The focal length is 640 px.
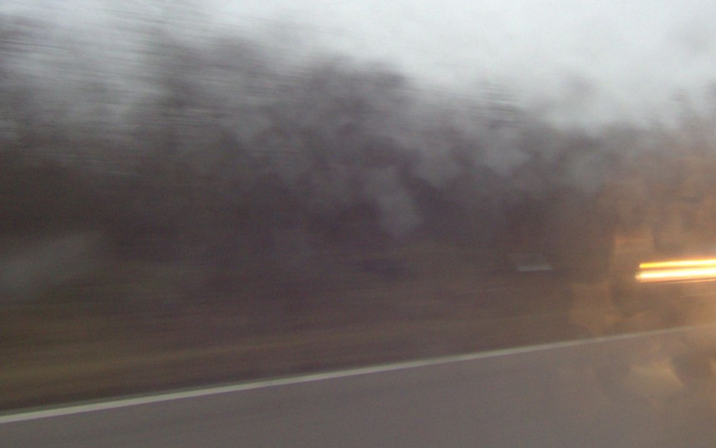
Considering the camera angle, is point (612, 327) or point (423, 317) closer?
point (612, 327)

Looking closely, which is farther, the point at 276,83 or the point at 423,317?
the point at 276,83

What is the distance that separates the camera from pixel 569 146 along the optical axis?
44.5 feet

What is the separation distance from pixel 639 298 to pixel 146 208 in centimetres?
786

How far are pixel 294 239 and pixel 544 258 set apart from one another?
183 inches

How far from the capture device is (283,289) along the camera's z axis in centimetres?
900

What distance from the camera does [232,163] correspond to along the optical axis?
10110 millimetres

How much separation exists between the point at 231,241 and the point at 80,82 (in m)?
3.01

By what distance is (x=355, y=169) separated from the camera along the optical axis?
10.7 metres

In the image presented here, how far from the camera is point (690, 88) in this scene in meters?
21.4

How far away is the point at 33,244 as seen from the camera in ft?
27.7

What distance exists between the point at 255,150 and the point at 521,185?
5.33m

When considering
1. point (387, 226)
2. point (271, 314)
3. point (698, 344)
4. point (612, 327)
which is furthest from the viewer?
point (387, 226)

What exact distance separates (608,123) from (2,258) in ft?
42.2

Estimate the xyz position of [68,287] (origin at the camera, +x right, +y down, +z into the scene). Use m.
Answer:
(-3.49, 0.74, 8.00)

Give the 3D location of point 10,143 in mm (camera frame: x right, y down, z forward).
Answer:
(-4472, -1008, 8520)

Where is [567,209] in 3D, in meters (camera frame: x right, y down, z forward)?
(4.26, -0.28, 12.93)

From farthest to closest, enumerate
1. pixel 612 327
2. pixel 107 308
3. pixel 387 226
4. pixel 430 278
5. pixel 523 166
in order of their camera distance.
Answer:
1. pixel 523 166
2. pixel 387 226
3. pixel 430 278
4. pixel 107 308
5. pixel 612 327

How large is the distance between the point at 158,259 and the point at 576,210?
28.4ft

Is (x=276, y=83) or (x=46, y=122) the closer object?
(x=46, y=122)

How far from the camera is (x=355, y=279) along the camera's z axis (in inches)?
378

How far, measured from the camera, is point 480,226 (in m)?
12.1

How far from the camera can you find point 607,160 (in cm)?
1428
